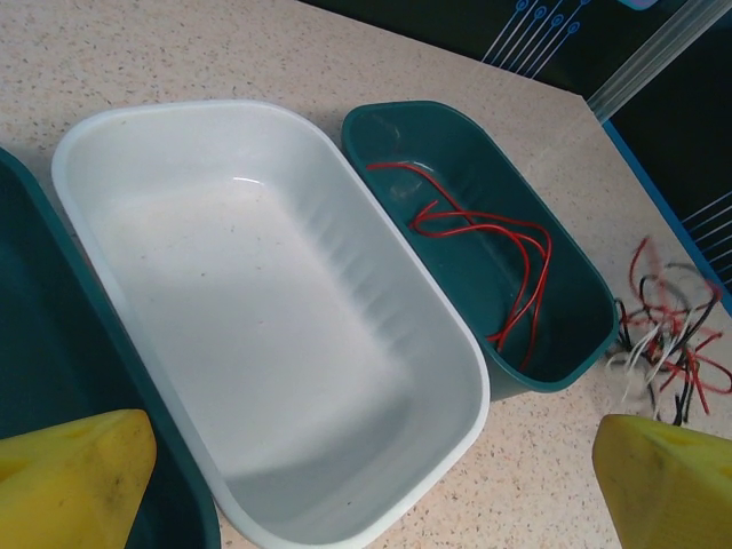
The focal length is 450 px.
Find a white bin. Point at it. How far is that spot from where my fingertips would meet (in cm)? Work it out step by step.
Where the fingertips would meet: pixel (371, 437), depth ≈ 9.3 cm
White bin: pixel (262, 297), depth ≈ 28.5 cm
Ahead = object depth - fingertip depth = 28.5 - 9.3 = 19.2 cm
Right of the fingertips ≈ -6.7 cm
Down from the fingertips ≈ -1.9 cm
Straight-line distance = √(ahead² + right² + down²) = √(19.2² + (-6.7)² + (-1.9)²) = 20.4 cm
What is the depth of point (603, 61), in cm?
72.2
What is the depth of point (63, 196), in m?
0.195
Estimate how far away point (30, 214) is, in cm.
19.5
